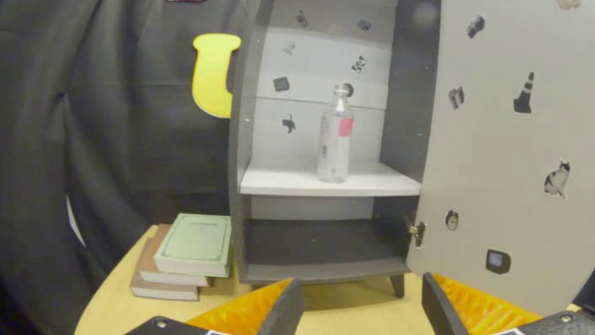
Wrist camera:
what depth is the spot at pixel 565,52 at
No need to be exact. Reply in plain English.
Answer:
About 6 inches from the camera.
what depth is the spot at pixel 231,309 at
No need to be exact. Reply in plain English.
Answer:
About 5 inches from the camera.
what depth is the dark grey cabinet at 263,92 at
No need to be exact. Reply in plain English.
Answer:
About 27 inches from the camera.
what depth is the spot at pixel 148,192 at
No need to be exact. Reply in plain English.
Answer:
About 34 inches from the camera.
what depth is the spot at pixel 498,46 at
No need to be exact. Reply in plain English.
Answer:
About 11 inches from the camera.
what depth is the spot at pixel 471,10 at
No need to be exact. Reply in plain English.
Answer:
About 12 inches from the camera.
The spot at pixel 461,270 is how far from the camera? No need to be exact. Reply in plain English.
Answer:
It's about 14 inches away.
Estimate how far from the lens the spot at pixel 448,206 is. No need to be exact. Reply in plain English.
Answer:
Roughly 16 inches from the viewpoint.
